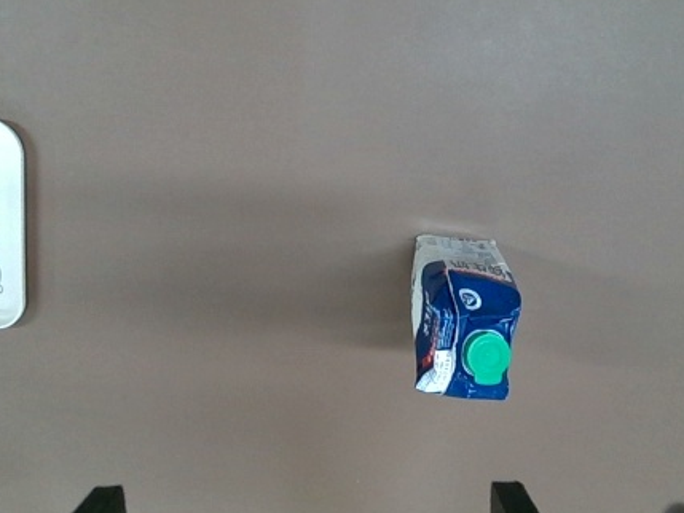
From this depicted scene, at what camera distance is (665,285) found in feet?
1.933

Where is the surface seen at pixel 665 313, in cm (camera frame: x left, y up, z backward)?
(-31.7, -5.5, -59.5)

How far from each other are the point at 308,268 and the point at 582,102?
11.84 inches

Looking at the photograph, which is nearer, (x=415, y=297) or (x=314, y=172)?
(x=415, y=297)

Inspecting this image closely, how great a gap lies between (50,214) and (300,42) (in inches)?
12.16

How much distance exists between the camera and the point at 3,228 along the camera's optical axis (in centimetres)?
63.6

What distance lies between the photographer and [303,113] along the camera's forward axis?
0.586m

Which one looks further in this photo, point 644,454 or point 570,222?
point 644,454

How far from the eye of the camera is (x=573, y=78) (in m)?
0.554

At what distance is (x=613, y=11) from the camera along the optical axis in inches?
21.21

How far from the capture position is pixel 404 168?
23.15 inches

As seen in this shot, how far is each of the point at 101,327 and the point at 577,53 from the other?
1.785 feet

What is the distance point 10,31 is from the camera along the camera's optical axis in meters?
0.594

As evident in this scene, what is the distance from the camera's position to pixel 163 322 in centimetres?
64.9

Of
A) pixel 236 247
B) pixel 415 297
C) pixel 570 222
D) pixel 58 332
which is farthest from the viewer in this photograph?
pixel 58 332

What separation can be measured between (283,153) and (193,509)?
417mm

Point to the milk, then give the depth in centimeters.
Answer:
(466, 336), 41.3 centimeters

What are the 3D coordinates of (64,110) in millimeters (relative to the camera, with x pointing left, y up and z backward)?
(271, 143, -607)
